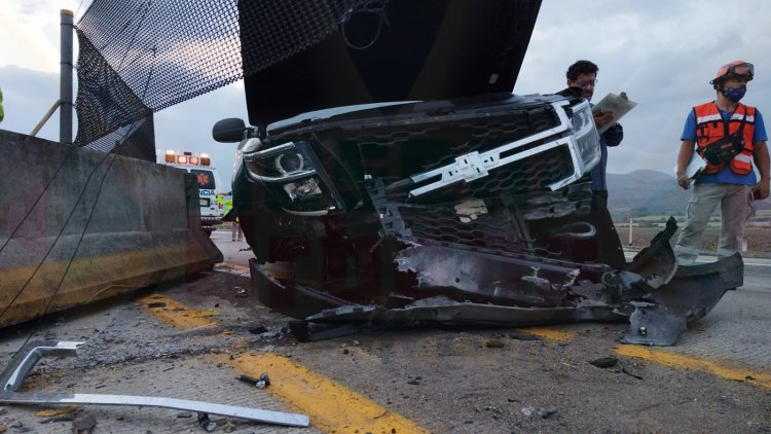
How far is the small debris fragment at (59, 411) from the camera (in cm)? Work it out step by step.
Endpoints: (34, 414), (78, 409)
Real span ≈ 16.5 cm
Span in the image = √((78 - 34)² + (414 - 409)²) = 44 px
Focal length ≈ 500 px
Distance from the camera = focal length · real span / span in the image = 500 · 16.5 / 44 = 187.5 cm
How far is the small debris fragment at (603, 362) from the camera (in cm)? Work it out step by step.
Endpoints: (590, 364), (618, 358)
Real span ≈ 13.3 cm
Span in the image = √((618 - 590)² + (364 - 358)²) = 29 px
Distance from the camera = focal length · real span / span in the image = 500 · 13.3 / 29 = 229.3 cm
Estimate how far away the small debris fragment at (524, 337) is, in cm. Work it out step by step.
Endpoints: (509, 335), (540, 338)
Real span ≈ 17.4 cm
Span in the image = √((540 - 509)² + (338 - 335)²) = 31 px
Distance from the camera = focal length · real span / span in the image = 500 · 17.4 / 31 = 280.6 cm
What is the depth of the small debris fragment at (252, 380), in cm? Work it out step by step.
Endpoints: (235, 378), (269, 377)
Real span ≈ 14.6 cm
Span in the image = √((269 - 235)² + (378 - 377)²) = 34 px
Distance from the camera = focal length · real span / span in the image = 500 · 14.6 / 34 = 214.7 cm
